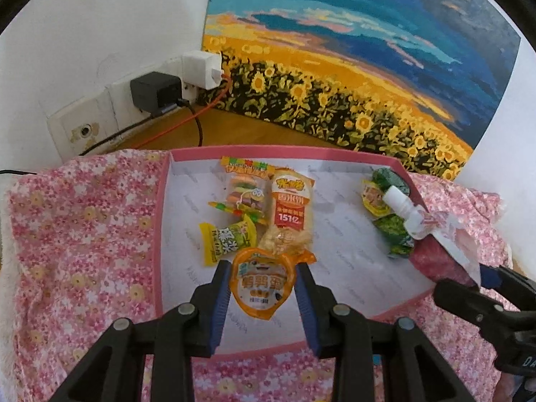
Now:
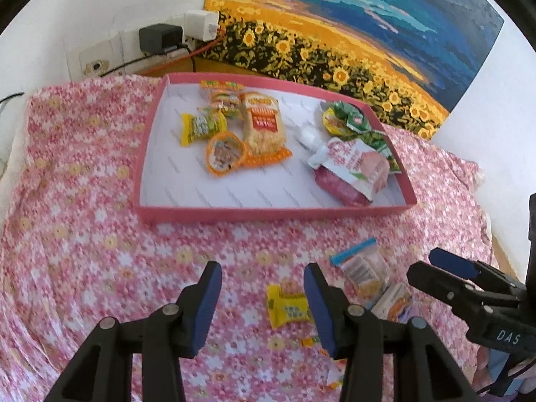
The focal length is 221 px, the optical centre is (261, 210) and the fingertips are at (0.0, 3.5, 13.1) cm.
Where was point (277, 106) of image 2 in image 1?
[309, 192]
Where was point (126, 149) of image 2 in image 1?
[134, 256]
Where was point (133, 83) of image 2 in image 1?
[128, 162]
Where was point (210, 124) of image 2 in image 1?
[238, 238]
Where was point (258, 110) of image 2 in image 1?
[285, 198]
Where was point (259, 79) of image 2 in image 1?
[282, 148]
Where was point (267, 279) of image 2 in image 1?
[312, 394]
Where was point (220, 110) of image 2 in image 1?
[245, 211]
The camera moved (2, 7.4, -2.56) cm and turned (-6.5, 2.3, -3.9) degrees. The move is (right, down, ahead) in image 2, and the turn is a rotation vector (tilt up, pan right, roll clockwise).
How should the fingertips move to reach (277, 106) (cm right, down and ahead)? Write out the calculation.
Same point in image 1: (309, 192)
Lens distortion: too large to triangulate
Depth by eye ≈ 22.5 cm
Right of the camera ≈ 1.8 cm
Down from the camera ≈ -11.5 cm
From the fingertips = (right, down, depth) - fingertips = (1.8, -11.5, 22.5) - (0.0, 3.5, 13.1) = (1.8, -15.0, 9.4) cm
Between the fingers? no
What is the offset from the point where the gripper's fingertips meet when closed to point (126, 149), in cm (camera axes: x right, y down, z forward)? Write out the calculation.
Same point in image 1: (134, 256)
Lens distortion: too large to triangulate
Depth by eye ≈ 18.4 cm
Right of the camera ≈ -13.4 cm
Down from the camera ≈ -6.1 cm
From the fingertips = (right, down, depth) - fingertips = (-13.4, -6.1, 18.4) - (0.0, 3.5, 13.1) = (-13.4, -9.6, 5.3) cm
Between the fingers? no
